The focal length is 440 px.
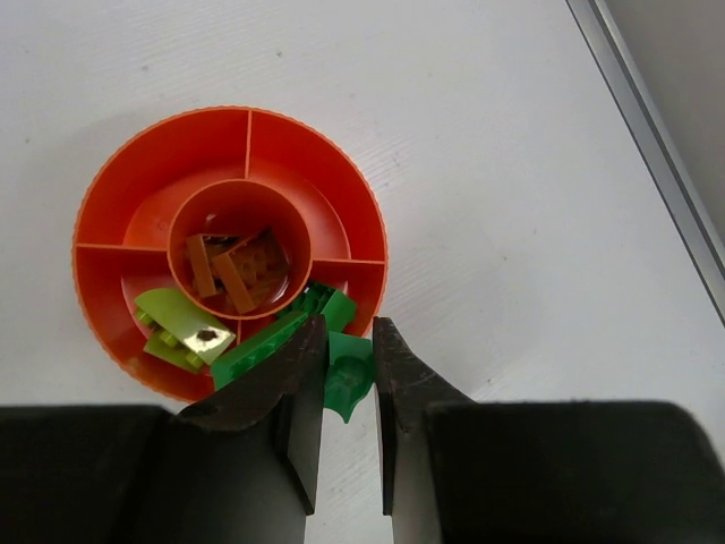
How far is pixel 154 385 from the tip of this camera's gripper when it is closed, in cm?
11.1

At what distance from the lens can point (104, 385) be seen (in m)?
0.280

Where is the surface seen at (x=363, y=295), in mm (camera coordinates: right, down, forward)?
(-1, 9, 248)

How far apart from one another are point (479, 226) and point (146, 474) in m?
0.348

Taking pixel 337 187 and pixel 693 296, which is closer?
pixel 337 187

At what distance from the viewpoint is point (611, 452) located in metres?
0.031

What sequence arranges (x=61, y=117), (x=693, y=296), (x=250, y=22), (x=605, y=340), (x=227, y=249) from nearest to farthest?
(x=227, y=249), (x=61, y=117), (x=250, y=22), (x=605, y=340), (x=693, y=296)

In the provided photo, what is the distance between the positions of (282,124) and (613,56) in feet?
1.209

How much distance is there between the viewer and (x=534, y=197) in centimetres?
37.4

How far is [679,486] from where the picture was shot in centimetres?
3.0

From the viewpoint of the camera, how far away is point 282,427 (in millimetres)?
66

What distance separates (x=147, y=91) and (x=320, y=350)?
0.271 metres

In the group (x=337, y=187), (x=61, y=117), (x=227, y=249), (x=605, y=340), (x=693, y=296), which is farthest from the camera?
(x=693, y=296)

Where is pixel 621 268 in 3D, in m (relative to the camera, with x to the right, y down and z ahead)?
(0.229, -0.009, 0.394)

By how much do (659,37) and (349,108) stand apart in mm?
326

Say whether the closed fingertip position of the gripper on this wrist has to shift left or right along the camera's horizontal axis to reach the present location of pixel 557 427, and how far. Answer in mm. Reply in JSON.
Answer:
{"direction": "right", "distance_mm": 20}

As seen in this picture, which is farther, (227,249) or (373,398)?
(373,398)

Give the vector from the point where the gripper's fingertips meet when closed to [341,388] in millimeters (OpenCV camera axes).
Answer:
(-1, 16, -21)

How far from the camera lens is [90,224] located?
0.208 metres

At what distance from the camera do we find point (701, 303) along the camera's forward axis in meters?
0.417

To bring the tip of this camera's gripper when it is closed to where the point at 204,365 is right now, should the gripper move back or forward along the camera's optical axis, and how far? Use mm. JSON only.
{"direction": "forward", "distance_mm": 72}

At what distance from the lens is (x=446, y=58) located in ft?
1.180

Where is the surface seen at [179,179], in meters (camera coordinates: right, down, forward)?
(-0.115, -0.061, 0.272)

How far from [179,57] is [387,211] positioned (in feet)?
0.595

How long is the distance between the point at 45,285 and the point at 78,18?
0.578ft

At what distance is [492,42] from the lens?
14.67 inches

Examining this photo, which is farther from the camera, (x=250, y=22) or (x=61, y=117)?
(x=250, y=22)
